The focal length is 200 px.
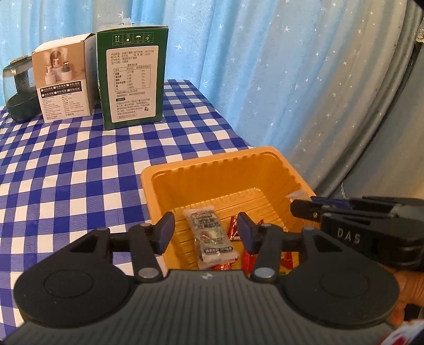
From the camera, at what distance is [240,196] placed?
307 mm

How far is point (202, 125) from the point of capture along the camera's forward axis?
1.393 feet

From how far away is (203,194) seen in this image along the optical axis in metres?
0.281

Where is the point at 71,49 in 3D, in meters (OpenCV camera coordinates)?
(-0.273, -0.240, 0.276)

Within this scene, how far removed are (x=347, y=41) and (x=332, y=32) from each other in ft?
0.403

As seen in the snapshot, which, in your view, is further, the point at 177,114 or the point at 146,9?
the point at 146,9

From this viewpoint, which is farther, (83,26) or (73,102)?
(83,26)

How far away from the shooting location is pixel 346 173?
3.139 feet

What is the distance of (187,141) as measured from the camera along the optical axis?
0.377m

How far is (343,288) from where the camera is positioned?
1.70 inches

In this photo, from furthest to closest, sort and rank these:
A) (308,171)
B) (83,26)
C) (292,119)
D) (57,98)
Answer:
(308,171)
(292,119)
(83,26)
(57,98)

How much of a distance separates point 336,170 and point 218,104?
2.701 ft

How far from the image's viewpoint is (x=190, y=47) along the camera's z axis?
551 millimetres

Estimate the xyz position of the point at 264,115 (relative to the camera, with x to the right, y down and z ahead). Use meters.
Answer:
(0.240, -0.218, 0.782)

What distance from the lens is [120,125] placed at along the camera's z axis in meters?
0.372

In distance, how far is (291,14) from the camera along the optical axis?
0.481 m

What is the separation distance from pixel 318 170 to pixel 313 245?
3.737 ft

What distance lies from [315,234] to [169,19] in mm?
638

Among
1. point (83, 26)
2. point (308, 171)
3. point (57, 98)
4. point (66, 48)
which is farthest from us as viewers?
point (308, 171)

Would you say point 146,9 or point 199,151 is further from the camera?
point 146,9

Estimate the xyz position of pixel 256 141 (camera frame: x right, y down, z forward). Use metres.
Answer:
(0.224, -0.116, 0.876)

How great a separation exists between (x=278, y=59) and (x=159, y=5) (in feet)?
1.489

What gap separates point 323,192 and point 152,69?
1221 millimetres
